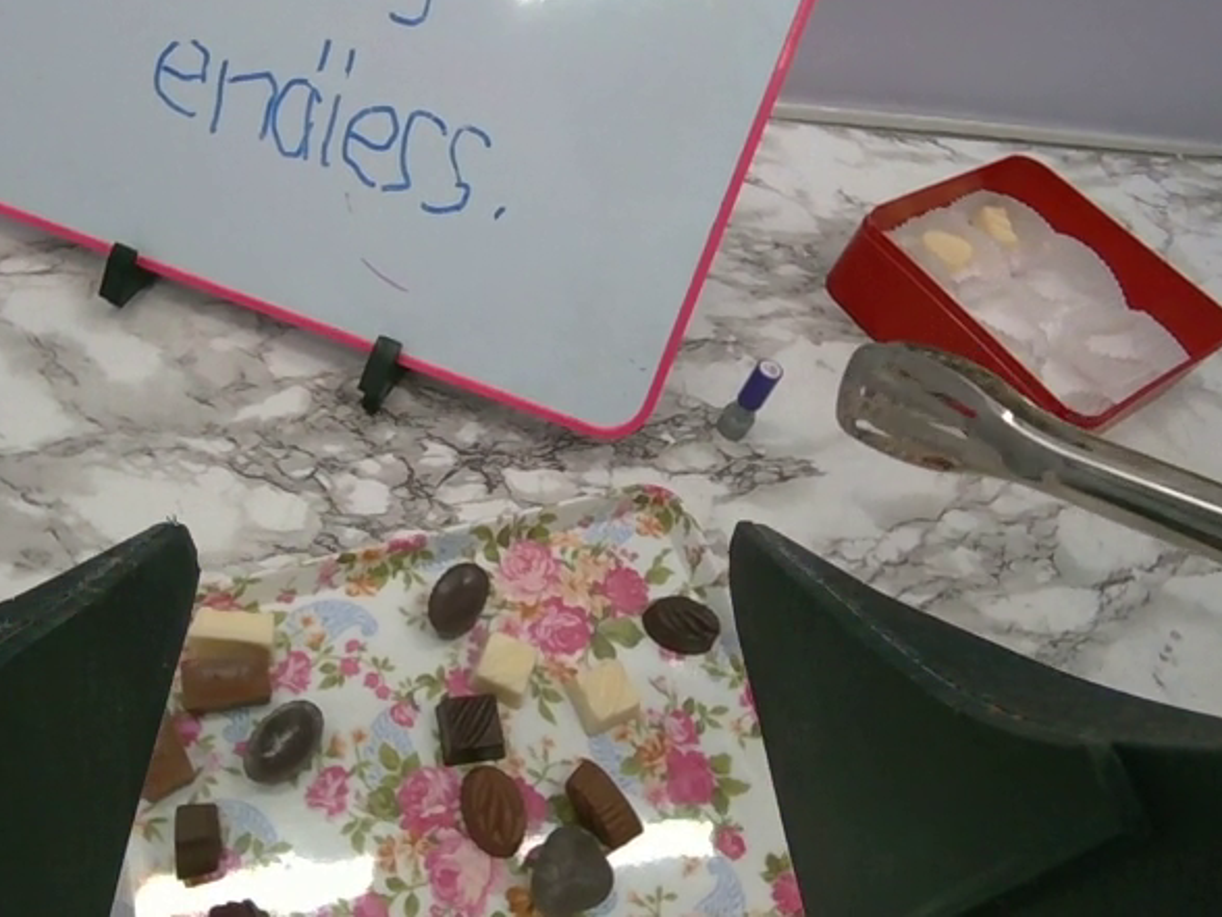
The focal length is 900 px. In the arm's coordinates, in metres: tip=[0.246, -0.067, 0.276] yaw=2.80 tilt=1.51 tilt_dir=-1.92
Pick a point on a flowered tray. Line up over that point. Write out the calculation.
Flowered tray: at (350, 845)
Spot straight below the gripper: (376, 865)
Error right in the picture ≈ -0.011 m
Error up in the picture ≈ 0.007 m
Picture right, in the arm's axes = (cos(yaw), sin(yaw)) = (cos(2.80), sin(2.80)) = (-0.942, 0.335)
Picture up, in the arm's axes = (-sin(yaw), cos(yaw)) = (-0.335, -0.942)
Move = error right × picture right + error up × picture up = -0.011 × (-0.942, 0.335) + 0.007 × (-0.335, -0.942) = (0.008, -0.010) m
Target = tip + move = (0.246, -0.067) + (0.008, -0.010) = (0.254, -0.077) m
Length of the move = √(0.008² + (-0.010)²) = 0.013 m
Lined up before moving (within 0.02 m)? 0.013 < 0.02, so yes
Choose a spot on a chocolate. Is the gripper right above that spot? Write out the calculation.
Chocolate: at (283, 741)
Spot straight below the gripper: (376, 865)
Error right in the picture ≈ -0.041 m
Error up in the picture ≈ 0.041 m
Picture right, in the arm's axes = (cos(yaw), sin(yaw)) = (cos(2.80), sin(2.80)) = (-0.942, 0.335)
Picture up, in the arm's axes = (-sin(yaw), cos(yaw)) = (-0.335, -0.942)
Move = error right × picture right + error up × picture up = -0.041 × (-0.942, 0.335) + 0.041 × (-0.335, -0.942) = (0.025, -0.052) m
Target = tip + move = (0.246, -0.067) + (0.025, -0.052) = (0.271, -0.119) m
Length of the move = √(0.025² + (-0.052)²) = 0.058 m
Lined up (within 0.02 m)? 0.058 ≥ 0.02, so no
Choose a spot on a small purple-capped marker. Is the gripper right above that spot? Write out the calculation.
Small purple-capped marker: at (736, 418)
Spot straight below the gripper: (376, 865)
Error right in the picture ≈ 0.181 m
Error up in the picture ≈ 0.231 m
Picture right, in the arm's axes = (cos(yaw), sin(yaw)) = (cos(2.80), sin(2.80)) = (-0.942, 0.335)
Picture up, in the arm's axes = (-sin(yaw), cos(yaw)) = (-0.335, -0.942)
Move = error right × picture right + error up × picture up = 0.181 × (-0.942, 0.335) + 0.231 × (-0.335, -0.942) = (-0.248, -0.157) m
Target = tip + move = (0.246, -0.067) + (-0.248, -0.157) = (-0.002, -0.224) m
Length of the move = √((-0.248)² + (-0.157)²) = 0.294 m
Lined up (within 0.02 m)? 0.294 ≥ 0.02, so no
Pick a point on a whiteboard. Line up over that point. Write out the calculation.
Whiteboard: at (400, 121)
Spot straight below the gripper: (376, 865)
Error right in the picture ≈ -0.020 m (as if seen from straight overhead; perspective puts the point's pixel right of the landing spot)
Error up in the picture ≈ 0.320 m
Picture right, in the arm's axes = (cos(yaw), sin(yaw)) = (cos(2.80), sin(2.80)) = (-0.942, 0.335)
Picture up, in the arm's axes = (-sin(yaw), cos(yaw)) = (-0.335, -0.942)
Move = error right × picture right + error up × picture up = -0.020 × (-0.942, 0.335) + 0.320 × (-0.335, -0.942) = (-0.088, -0.308) m
Target = tip + move = (0.246, -0.067) + (-0.088, -0.308) = (0.158, -0.375) m
Length of the move = √((-0.088)² + (-0.308)²) = 0.320 m
Lined up before moving (within 0.02 m)? 0.320 ≥ 0.02, so no
